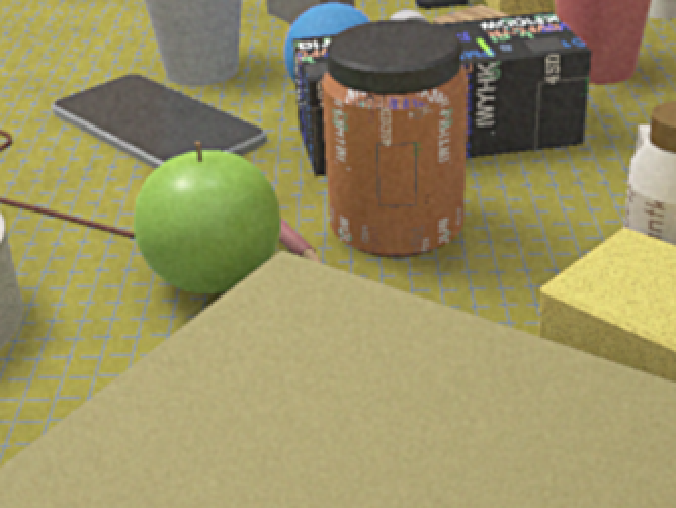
1. Estimate the distance from the camera to point (x=130, y=13). Answer in centimetres. Just the number.
90.8
2. Find the real distance, not the image one, between point (x=507, y=332) and point (x=130, y=13). Answer in centimetres. Just the number.
57.4
3. Quick sanity check: point (x=308, y=136) more than 85 cm out from the camera? (Y/N)
N.
4. Depth to point (x=507, y=332), please. Answer in centimetres. Just the number.
45.0
5. distance from camera to point (x=347, y=383)? Answer in centimetres. Just the number.
42.7
6. Is point (x=29, y=152) further back in the scene than point (x=385, y=300)? (Y/N)
Y.
